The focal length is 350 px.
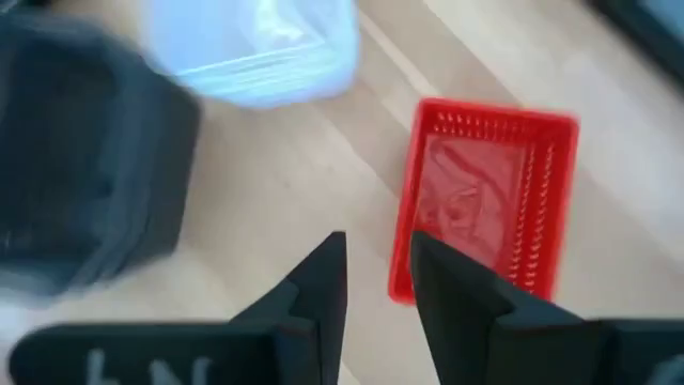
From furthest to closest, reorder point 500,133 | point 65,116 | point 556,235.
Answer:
point 65,116, point 500,133, point 556,235

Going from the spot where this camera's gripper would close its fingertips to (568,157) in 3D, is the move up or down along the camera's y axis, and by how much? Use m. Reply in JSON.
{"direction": "up", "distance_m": 0.043}

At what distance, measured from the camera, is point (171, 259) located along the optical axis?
362mm

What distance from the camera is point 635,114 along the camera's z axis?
11.79 inches

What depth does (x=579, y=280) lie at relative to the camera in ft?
1.012

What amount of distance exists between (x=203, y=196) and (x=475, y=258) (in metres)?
0.266

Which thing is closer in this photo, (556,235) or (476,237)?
(556,235)

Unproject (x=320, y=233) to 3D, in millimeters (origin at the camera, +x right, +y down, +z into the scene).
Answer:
(-20, 40, 337)

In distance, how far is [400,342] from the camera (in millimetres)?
330

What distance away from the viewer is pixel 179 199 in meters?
0.346

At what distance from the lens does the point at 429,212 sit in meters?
0.312

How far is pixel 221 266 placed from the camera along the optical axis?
1.152ft

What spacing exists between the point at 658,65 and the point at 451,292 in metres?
0.358

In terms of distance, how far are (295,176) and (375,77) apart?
4.74 inches

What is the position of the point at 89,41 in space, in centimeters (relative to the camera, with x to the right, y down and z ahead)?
(-19.3, -11.6, 26.6)

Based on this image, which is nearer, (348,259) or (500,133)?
(500,133)

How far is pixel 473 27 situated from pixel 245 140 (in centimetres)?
23.8

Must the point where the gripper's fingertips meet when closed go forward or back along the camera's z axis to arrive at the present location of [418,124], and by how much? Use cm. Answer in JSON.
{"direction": "forward", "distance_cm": 14.9}

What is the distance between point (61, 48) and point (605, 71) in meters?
0.460

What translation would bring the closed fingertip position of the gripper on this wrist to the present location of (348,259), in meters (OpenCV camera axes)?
(-0.003, 0.045, 0.224)

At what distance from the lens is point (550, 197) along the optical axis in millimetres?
261

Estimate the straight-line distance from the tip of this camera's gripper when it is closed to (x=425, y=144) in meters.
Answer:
0.219

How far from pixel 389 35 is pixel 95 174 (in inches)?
12.44

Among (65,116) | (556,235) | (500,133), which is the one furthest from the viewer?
(65,116)

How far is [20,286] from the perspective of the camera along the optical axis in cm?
25.5

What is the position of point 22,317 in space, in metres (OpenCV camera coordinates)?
(-0.358, 0.141, 0.390)

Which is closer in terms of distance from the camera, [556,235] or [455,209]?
[556,235]
